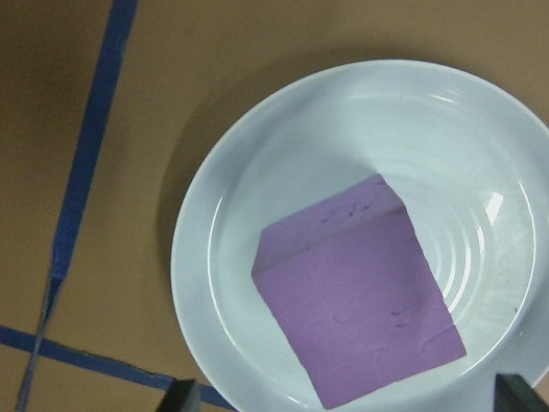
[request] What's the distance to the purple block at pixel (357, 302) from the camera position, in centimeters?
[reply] I'd estimate 17.9 cm.
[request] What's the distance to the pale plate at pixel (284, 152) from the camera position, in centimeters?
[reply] I'd estimate 22.0 cm.
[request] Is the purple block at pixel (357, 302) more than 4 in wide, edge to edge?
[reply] No
